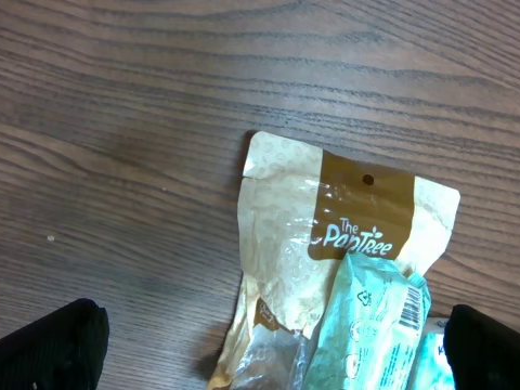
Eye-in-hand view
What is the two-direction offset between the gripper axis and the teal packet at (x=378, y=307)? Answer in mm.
Right: 61 mm and down: 73 mm
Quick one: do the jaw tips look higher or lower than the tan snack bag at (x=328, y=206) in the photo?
Lower
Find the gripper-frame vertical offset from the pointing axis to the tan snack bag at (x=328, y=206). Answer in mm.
Down: 21 mm
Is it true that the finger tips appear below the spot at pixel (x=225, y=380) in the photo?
No
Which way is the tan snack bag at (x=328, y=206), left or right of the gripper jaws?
Right
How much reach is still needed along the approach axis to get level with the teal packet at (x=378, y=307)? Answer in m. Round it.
0.08 m
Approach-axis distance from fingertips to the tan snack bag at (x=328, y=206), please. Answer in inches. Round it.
4 in
